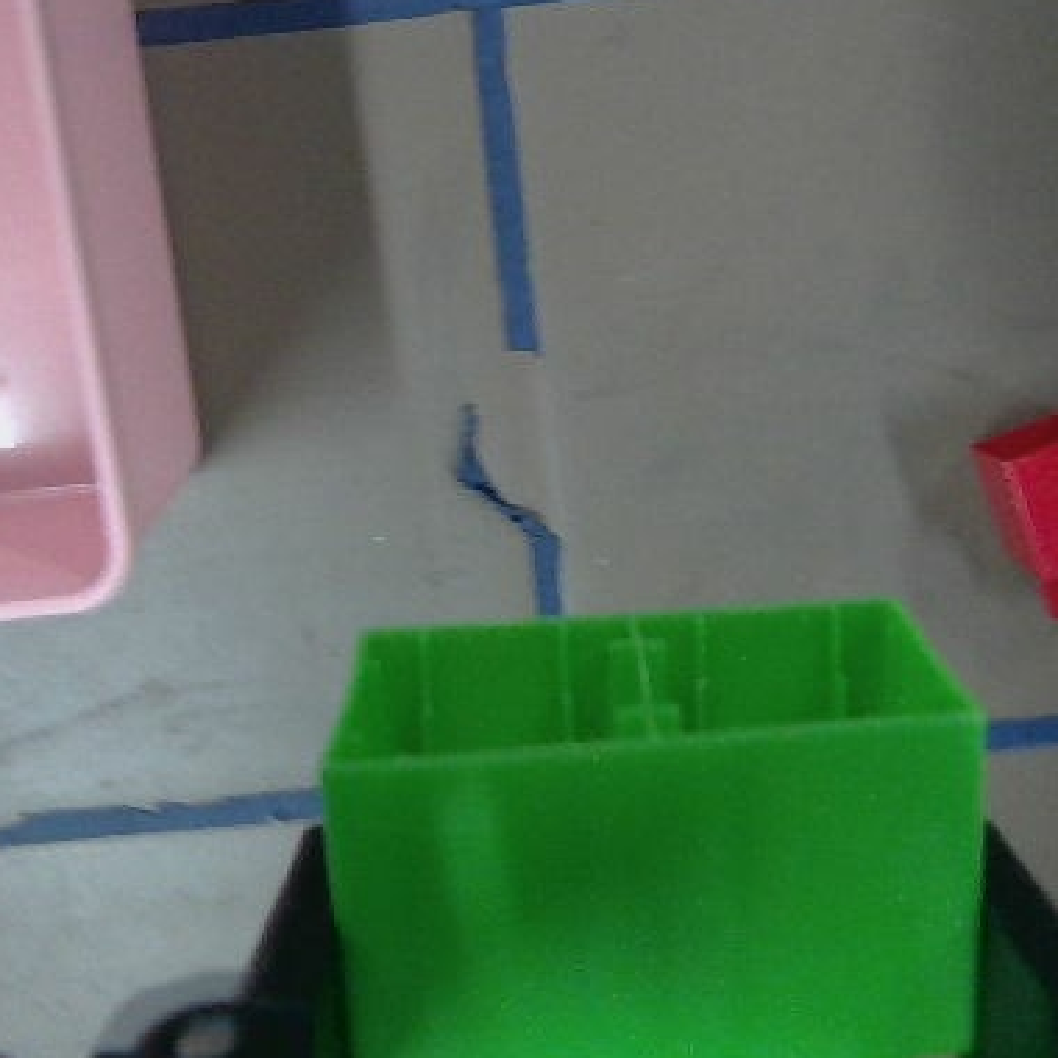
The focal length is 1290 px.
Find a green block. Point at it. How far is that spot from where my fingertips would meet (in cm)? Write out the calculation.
Where the fingertips would meet: at (646, 881), depth ~ 16.0 cm
Green block: at (641, 845), depth ~ 11.9 cm
Forward = object depth - fingertip depth = 11.9 - 16.0 = -4.1 cm
Right of the fingertips ~ -0.3 cm
Down from the fingertips ~ -1.8 cm
Distance = sqrt(forward**2 + right**2 + down**2) = sqrt((-4.1)**2 + (-0.3)**2 + (-1.8)**2) = 4.5 cm
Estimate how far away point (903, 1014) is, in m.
0.124
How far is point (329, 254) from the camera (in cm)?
38.2
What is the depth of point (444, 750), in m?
0.142
